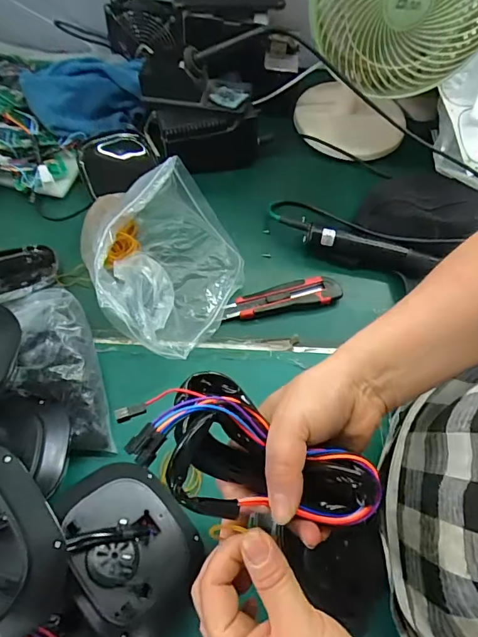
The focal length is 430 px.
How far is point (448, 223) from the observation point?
0.58 metres

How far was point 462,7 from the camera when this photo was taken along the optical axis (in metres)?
0.52

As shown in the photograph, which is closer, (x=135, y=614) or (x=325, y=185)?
(x=135, y=614)

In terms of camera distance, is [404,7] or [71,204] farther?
[71,204]

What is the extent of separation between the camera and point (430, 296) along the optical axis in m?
0.30

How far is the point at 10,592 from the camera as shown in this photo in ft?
0.89

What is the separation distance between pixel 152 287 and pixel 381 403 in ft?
1.10

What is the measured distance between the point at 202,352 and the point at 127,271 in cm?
13.8

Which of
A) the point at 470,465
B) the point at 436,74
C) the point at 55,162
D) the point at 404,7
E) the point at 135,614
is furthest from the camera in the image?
the point at 55,162

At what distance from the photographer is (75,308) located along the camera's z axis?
18.93 inches

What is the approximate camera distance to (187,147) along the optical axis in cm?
64.1

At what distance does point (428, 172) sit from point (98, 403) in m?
0.59

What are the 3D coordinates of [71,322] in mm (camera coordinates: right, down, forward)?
(-181, 4, 471)

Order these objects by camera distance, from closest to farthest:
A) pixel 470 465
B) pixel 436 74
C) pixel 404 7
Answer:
pixel 470 465, pixel 404 7, pixel 436 74

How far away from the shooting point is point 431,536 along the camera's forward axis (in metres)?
0.29

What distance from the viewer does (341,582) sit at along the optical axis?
0.37 m

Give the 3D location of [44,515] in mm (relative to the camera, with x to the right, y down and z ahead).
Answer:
(-141, 143, 315)

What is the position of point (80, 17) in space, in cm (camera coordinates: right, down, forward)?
(-48.4, -92.0, 132.8)

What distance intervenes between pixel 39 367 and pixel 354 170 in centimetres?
55.8

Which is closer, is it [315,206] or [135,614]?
[135,614]

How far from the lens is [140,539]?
381mm

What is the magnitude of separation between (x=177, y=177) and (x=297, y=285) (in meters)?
0.20

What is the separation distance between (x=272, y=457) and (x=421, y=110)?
2.422ft
